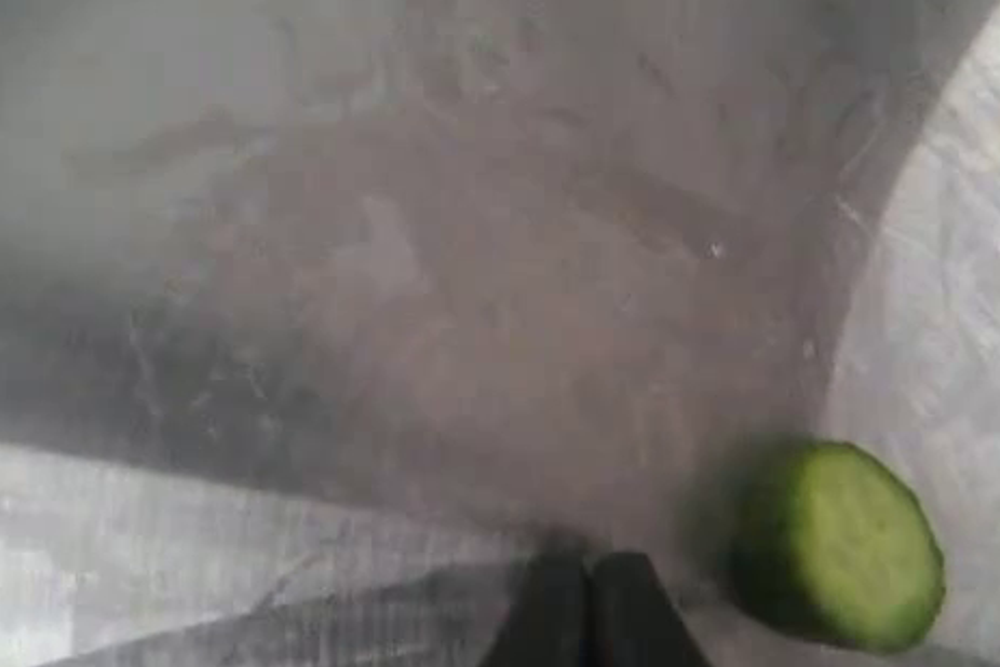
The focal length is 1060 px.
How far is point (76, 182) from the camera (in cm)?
10.4
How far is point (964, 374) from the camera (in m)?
0.137
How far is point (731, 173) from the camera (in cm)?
12.7
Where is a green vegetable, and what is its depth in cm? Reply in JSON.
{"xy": [834, 553], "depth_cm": 11.3}
